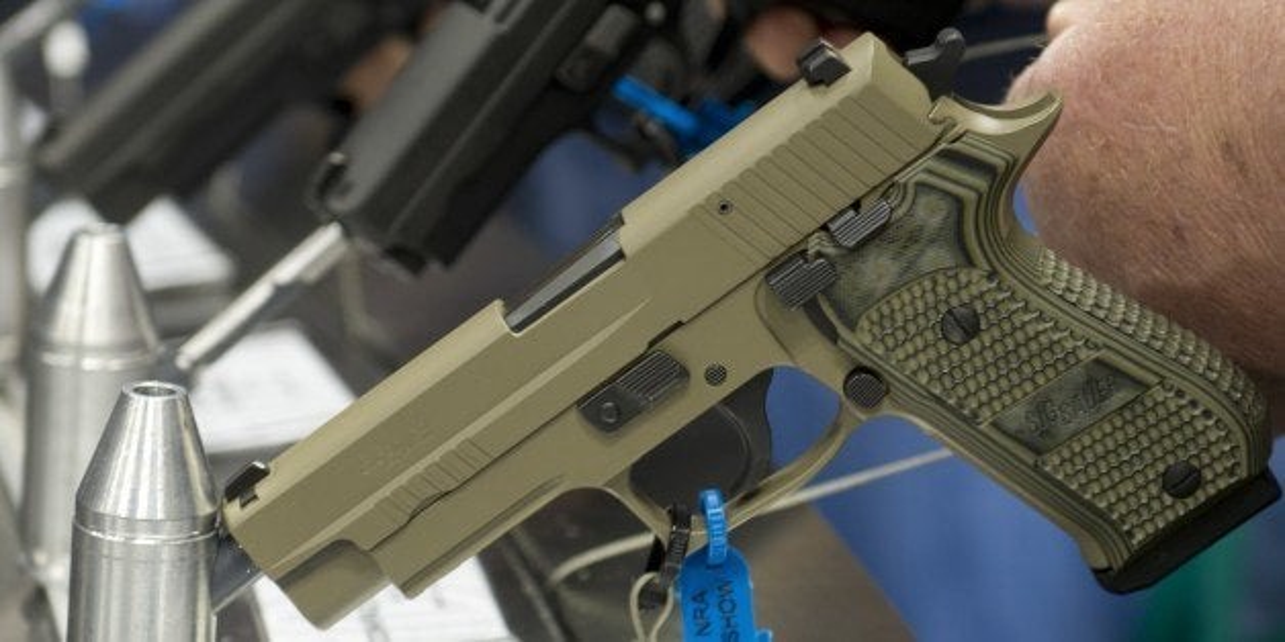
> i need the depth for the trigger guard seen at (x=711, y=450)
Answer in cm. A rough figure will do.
The trigger guard seen at (x=711, y=450) has a depth from the camera of 69 cm.
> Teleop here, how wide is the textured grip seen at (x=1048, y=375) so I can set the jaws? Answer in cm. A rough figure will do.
Width-wise, the textured grip seen at (x=1048, y=375) comes in at 5 cm.
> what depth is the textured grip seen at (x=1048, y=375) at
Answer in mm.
The range from the camera to the textured grip seen at (x=1048, y=375) is 666 mm.
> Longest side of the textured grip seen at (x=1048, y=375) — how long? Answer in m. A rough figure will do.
The length of the textured grip seen at (x=1048, y=375) is about 0.11 m.
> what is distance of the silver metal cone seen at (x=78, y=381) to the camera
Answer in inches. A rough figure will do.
The distance between the lens and the silver metal cone seen at (x=78, y=381) is 30 in.
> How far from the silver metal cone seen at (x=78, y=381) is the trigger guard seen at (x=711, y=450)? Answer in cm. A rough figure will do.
The distance from the trigger guard seen at (x=711, y=450) to the silver metal cone seen at (x=78, y=381) is 17 cm.
